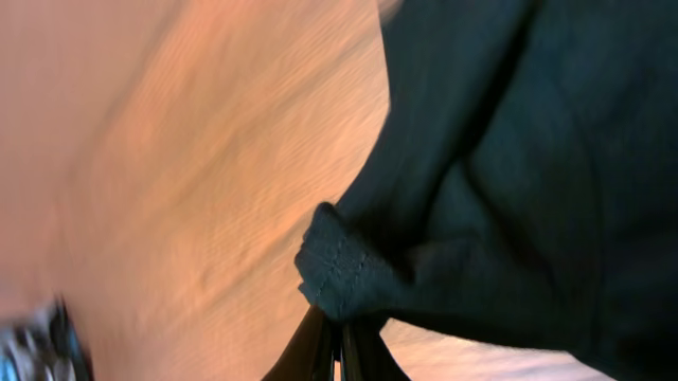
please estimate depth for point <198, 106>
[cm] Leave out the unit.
34.9
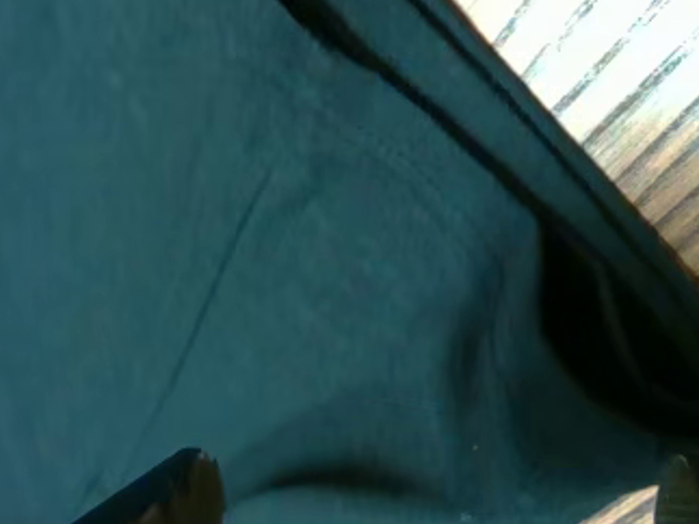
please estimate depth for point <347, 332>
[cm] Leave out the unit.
18.0
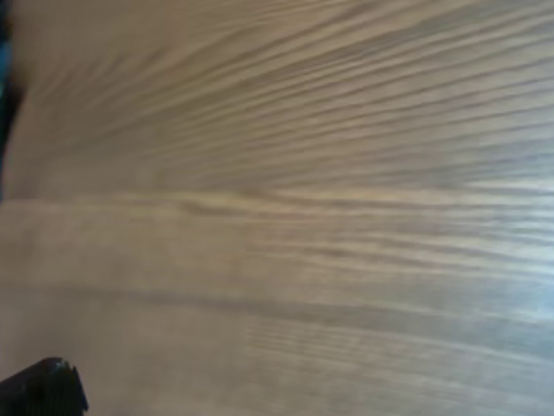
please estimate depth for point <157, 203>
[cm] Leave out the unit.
46.6
